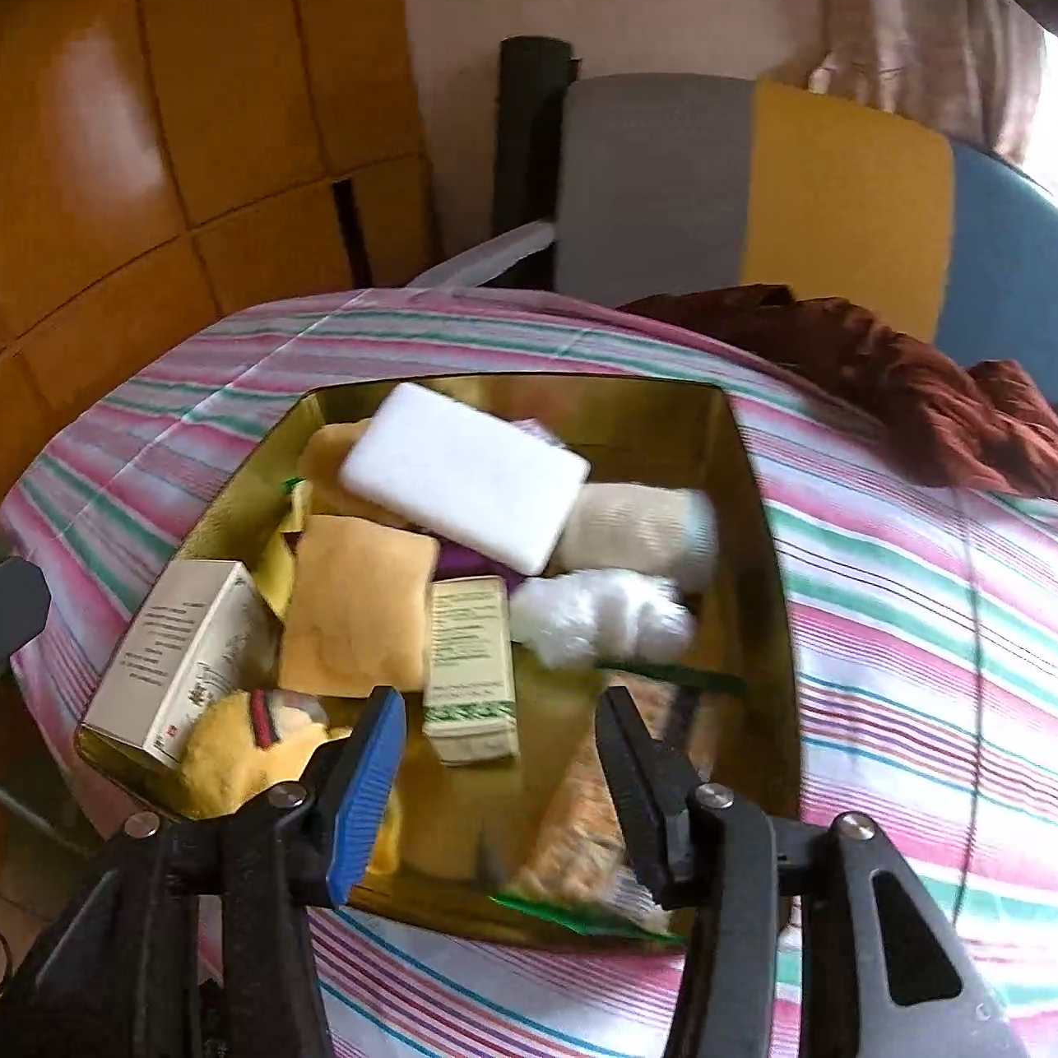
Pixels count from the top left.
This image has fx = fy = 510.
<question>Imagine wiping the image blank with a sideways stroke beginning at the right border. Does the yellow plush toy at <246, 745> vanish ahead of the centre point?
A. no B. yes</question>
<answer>A. no</answer>
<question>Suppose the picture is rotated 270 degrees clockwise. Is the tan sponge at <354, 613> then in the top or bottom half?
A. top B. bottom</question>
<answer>B. bottom</answer>
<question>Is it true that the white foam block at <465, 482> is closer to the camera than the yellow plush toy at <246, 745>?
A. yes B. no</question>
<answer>B. no</answer>
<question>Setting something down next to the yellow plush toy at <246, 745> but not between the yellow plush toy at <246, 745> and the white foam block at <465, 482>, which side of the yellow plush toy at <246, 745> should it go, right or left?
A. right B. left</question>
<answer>B. left</answer>
